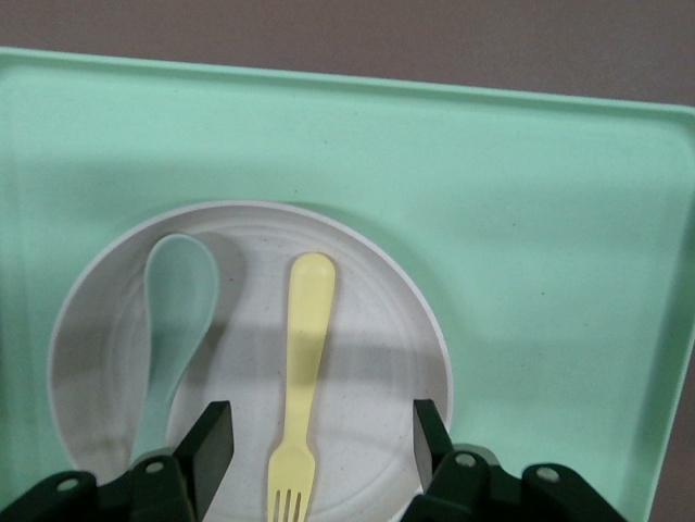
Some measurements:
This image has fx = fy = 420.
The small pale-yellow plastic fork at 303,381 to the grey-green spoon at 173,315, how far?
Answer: 3 inches
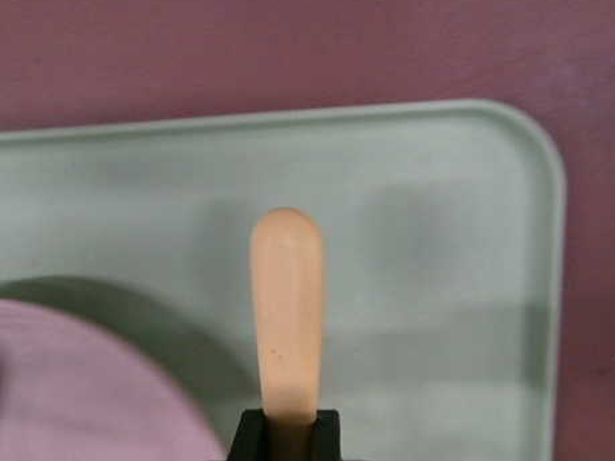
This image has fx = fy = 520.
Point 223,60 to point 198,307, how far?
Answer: 4 inches
